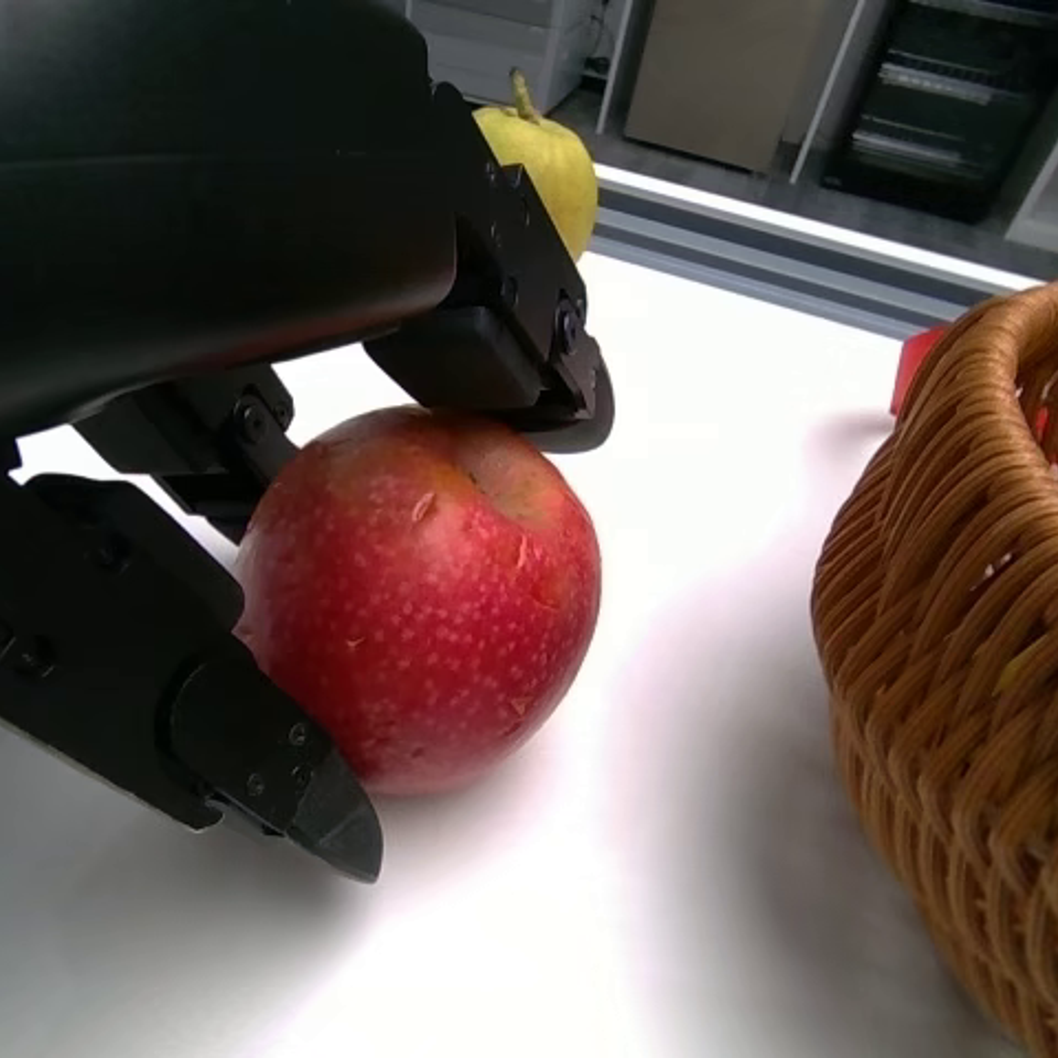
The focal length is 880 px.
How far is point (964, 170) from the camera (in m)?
2.02
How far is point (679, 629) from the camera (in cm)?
20.4
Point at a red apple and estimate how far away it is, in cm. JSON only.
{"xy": [426, 598], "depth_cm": 12.3}
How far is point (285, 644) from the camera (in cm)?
12.7
